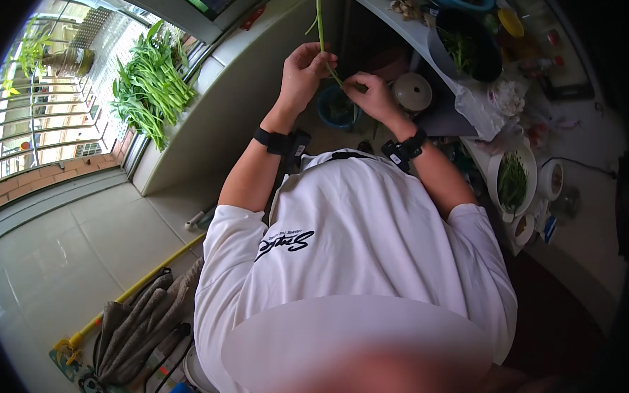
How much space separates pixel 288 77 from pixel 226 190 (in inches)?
8.49

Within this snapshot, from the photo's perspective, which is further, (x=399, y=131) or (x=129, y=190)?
(x=129, y=190)

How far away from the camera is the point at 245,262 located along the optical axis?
25.9 centimetres

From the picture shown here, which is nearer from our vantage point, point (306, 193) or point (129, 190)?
point (306, 193)

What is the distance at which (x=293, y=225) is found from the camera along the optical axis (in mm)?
270

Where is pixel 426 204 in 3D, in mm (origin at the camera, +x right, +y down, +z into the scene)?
(161, 10, 283)

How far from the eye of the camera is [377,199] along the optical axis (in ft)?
0.967

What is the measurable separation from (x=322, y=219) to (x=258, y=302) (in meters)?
0.128

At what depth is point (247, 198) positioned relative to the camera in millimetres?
348

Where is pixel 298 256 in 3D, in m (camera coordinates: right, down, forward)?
(-0.017, 0.064, 0.228)

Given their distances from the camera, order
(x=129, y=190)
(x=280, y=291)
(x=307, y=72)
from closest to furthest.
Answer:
(x=280, y=291) < (x=307, y=72) < (x=129, y=190)

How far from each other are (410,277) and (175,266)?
575mm

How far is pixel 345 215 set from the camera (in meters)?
0.281

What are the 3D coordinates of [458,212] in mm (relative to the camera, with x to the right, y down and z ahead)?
(249, 24, 315)

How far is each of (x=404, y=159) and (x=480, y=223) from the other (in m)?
0.193

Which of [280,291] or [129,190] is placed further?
[129,190]

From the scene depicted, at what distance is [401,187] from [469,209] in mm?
138

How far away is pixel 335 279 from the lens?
0.686ft

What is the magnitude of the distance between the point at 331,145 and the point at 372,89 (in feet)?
3.167

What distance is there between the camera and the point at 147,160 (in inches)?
20.56

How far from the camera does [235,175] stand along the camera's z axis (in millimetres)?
346

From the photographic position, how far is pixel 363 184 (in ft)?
1.074

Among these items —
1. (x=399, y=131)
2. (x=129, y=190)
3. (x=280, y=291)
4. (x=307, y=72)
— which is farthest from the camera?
(x=129, y=190)
